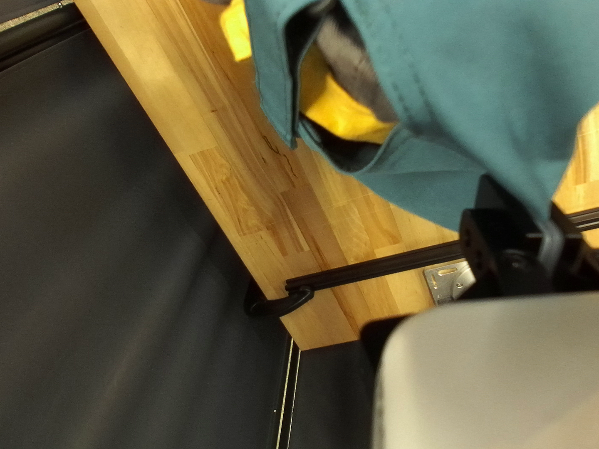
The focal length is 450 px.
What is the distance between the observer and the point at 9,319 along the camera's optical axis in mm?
424

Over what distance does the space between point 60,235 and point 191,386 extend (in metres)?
0.307

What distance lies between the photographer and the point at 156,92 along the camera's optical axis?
0.539 m

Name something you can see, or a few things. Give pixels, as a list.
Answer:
- teal hat (461, 93)
- yellow hat (330, 106)

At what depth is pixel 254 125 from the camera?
551 mm

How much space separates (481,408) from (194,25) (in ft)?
1.676

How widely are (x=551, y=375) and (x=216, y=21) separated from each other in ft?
1.640

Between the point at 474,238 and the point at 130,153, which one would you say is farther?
the point at 130,153

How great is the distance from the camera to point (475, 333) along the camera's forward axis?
7.0 cm

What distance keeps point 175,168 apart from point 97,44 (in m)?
0.218

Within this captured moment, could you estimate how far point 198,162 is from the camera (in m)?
0.593

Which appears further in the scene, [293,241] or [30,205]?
[293,241]

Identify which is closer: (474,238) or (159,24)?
(474,238)

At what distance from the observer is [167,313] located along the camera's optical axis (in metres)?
0.644

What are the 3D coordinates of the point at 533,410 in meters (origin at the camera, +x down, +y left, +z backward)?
(0.025, -0.032, -0.059)

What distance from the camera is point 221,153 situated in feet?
1.902

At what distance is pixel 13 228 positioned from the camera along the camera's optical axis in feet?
1.437

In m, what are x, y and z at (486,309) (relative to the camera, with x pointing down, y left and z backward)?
(0.015, -0.032, -0.075)
